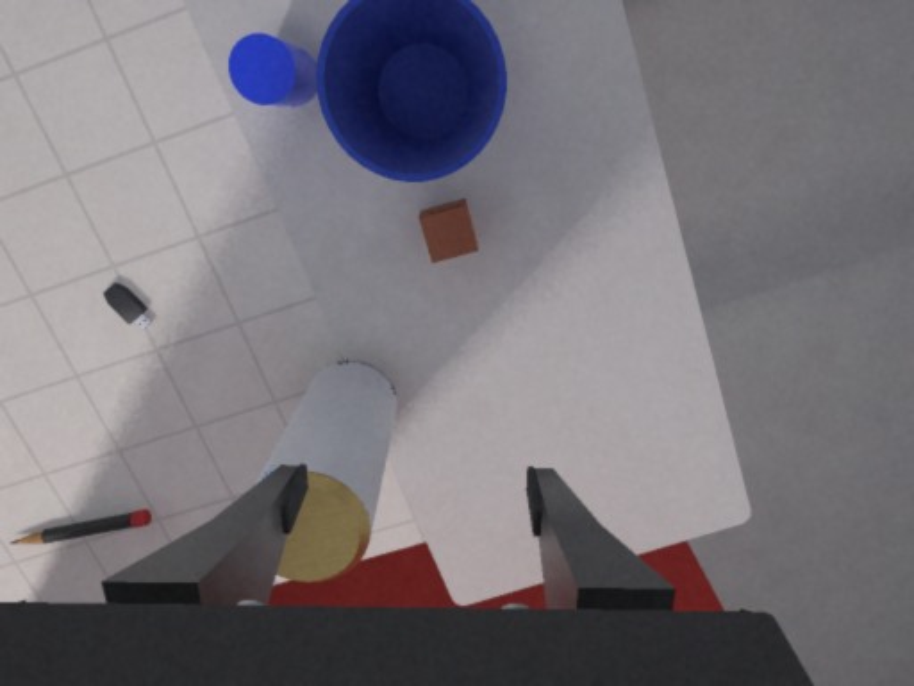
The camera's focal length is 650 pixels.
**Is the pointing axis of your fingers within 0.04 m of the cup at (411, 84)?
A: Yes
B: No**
B

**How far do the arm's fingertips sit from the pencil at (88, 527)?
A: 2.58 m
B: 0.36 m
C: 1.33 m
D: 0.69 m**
B

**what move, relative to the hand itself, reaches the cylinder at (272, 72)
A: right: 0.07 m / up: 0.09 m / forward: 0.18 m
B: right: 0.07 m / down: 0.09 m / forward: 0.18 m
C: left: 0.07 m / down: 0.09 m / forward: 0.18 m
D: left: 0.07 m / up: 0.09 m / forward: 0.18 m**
D

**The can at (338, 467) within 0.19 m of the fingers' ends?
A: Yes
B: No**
A

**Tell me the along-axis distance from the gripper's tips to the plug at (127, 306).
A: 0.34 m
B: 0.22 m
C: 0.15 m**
B

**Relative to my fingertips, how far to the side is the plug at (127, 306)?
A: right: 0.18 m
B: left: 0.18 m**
B

